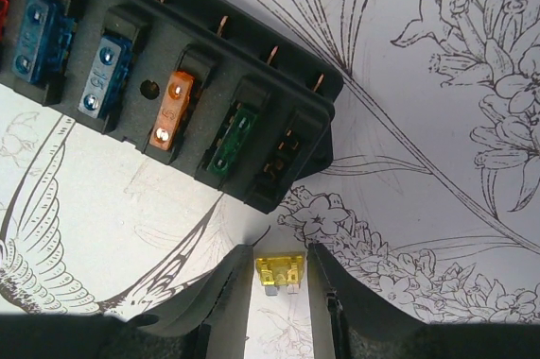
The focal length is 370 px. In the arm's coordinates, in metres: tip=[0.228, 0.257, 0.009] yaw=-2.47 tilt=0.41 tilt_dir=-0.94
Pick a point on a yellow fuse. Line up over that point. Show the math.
Yellow fuse: at (280, 272)
Where the gripper would land: (270, 248)
Gap right in the image ~ 0.004 m
Gap up in the image ~ -0.010 m
Image right, in the arm's axes = (cos(yaw), sin(yaw)) = (cos(-2.47), sin(-2.47)) = (-0.783, -0.622)
Image up, in the arm's axes = (-sin(yaw), cos(yaw)) = (0.622, -0.783)
Move = gap right * image right + gap up * image up = 0.004 * (-0.783, -0.622) + (-0.010) * (0.622, -0.783) = (-0.009, 0.005) m
Goal = tip + move = (0.228, 0.257) + (-0.009, 0.005) = (0.219, 0.262) m
Length of the move = sqrt((-0.009)**2 + 0.005**2) = 0.010 m
Lined up before moving (within 0.02 m)? 0.010 < 0.02, so yes
